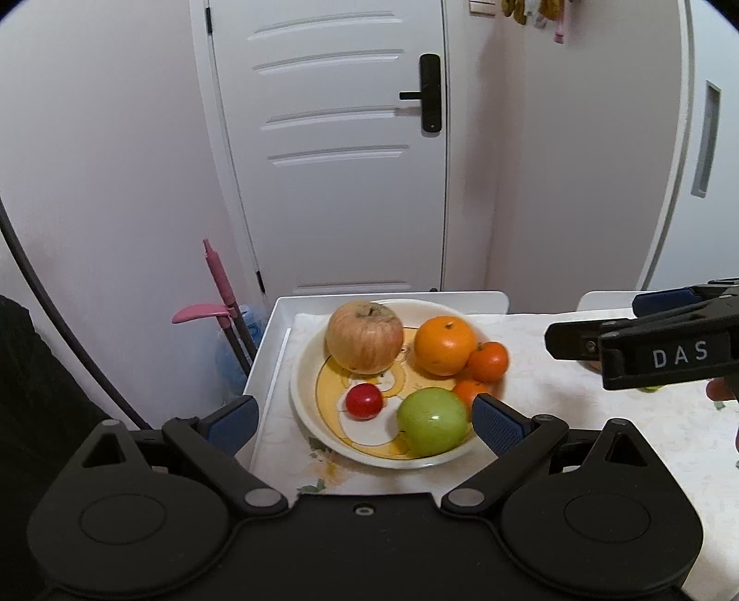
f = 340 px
> Has the green apple at column 432, row 426 got more than 6 inches of space between it and the camera?
(a) Yes (b) No
(a) Yes
> How much distance separates the camera from pixel column 426, row 252?
(a) 106.7 inches (b) 52.2 inches
(b) 52.2 inches
> Report the depth value at pixel column 100, row 227.
(a) 35.1 inches (b) 55.5 inches (c) 22.2 inches
(c) 22.2 inches
> Compute the depth difference, pixel column 118, row 239 minus pixel column 426, row 328.
(a) 2.6 inches (b) 5.6 inches (c) 12.0 inches (d) 1.2 inches
(c) 12.0 inches
> So how far away from us is pixel column 301, row 323 in this picture?
(a) 31.7 inches (b) 15.7 inches
(b) 15.7 inches
